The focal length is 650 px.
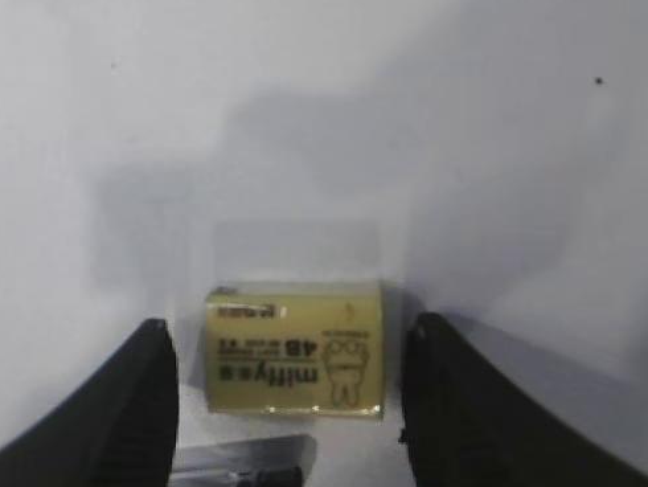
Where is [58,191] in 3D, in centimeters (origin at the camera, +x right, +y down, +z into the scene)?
(-5.3, -1.0, 12.6)

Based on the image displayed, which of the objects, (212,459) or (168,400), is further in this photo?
(212,459)

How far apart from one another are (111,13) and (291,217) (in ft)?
0.169

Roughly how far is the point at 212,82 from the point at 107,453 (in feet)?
0.226

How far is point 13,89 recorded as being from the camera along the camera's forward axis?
0.406 feet

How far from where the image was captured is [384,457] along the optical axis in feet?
0.423

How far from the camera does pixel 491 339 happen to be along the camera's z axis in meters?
0.123

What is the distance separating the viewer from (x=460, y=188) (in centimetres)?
11.8

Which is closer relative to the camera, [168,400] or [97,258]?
[168,400]

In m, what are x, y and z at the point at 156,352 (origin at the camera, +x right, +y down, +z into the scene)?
(-0.026, 0.017, 0.100)

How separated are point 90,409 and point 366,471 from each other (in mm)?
63

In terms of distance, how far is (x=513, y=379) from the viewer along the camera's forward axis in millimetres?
124

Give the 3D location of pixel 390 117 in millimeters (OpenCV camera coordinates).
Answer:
(12, -23, 117)

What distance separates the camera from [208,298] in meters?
0.117

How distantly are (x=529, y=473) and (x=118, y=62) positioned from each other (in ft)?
0.320

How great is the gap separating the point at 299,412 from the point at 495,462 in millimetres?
47

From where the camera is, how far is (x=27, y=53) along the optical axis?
12.2 cm

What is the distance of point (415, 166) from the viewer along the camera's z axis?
11.8 cm

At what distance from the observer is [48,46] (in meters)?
0.122

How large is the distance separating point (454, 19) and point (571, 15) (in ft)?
0.064
